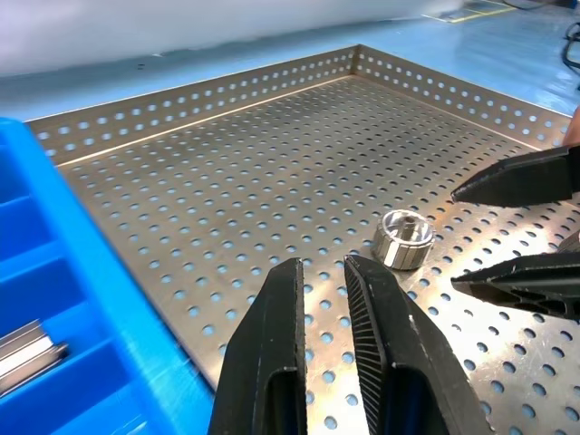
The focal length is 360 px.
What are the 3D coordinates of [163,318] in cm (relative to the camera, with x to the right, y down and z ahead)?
(-7.4, 5.6, 20.6)

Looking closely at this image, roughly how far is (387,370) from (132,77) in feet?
1.619

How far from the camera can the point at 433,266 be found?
0.245 m

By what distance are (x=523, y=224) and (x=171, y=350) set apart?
285 millimetres

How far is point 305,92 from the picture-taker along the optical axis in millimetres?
463

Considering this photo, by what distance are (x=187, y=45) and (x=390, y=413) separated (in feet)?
1.938

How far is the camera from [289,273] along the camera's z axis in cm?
8.7

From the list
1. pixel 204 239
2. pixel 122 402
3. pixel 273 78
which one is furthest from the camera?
pixel 273 78

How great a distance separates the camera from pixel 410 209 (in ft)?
0.977

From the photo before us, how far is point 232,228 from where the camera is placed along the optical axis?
262 millimetres

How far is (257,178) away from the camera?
314mm

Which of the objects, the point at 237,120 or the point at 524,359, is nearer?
the point at 524,359

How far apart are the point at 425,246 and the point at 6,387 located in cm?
23.3

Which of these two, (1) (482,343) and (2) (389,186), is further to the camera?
(2) (389,186)

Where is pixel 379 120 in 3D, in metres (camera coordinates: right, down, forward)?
(0.103, -0.117, 0.416)

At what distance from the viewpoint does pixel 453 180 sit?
332 millimetres

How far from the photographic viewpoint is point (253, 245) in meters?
0.251

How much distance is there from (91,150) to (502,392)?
1.172ft

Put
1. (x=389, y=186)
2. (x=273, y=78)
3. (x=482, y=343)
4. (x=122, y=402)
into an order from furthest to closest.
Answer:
(x=273, y=78) > (x=389, y=186) > (x=482, y=343) > (x=122, y=402)

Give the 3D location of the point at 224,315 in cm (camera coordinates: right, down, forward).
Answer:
(-3.9, 5.5, 20.8)

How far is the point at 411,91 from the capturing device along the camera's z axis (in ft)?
1.545

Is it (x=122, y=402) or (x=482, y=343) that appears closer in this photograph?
(x=122, y=402)

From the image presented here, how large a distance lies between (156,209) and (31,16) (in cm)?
32.3
